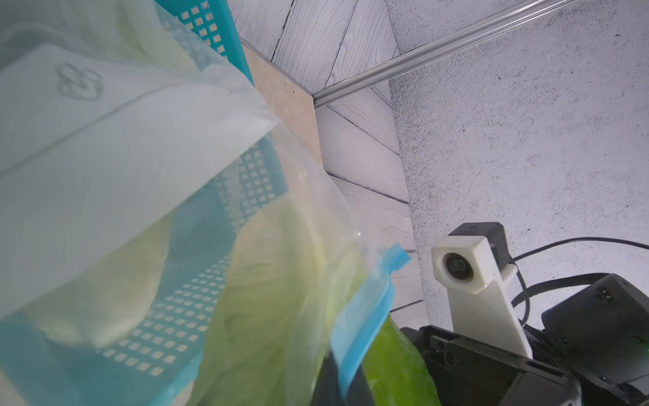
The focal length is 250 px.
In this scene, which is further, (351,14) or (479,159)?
(479,159)

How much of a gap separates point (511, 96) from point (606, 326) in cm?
54.8

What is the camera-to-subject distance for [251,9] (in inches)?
16.37

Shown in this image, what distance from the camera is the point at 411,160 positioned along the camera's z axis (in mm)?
647

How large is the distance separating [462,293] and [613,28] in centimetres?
68.4

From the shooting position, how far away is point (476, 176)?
0.583 meters

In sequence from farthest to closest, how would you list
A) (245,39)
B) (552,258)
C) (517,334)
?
(552,258)
(245,39)
(517,334)

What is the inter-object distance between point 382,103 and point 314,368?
66.4 cm

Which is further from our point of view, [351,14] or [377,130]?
[377,130]

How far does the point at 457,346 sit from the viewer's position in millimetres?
157

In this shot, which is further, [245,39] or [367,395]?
[245,39]

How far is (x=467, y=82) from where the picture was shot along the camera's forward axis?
1.924 ft

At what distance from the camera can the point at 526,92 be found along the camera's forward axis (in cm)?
53.7

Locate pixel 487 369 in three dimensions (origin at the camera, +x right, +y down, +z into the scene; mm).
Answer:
(100, 95, 143)

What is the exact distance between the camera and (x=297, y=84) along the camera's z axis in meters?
0.602

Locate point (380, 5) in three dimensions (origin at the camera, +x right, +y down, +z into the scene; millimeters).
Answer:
(105, -342, 470)

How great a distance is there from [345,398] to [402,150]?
2.131 feet

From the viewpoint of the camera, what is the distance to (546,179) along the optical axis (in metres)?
0.524

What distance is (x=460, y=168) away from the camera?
0.597m

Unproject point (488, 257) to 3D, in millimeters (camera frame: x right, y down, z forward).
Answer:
(94, 29, 137)

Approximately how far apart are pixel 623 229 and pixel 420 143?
42.9cm

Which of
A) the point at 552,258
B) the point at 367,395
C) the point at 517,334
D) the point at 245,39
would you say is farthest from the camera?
the point at 552,258

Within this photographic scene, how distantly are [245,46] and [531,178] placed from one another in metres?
0.639
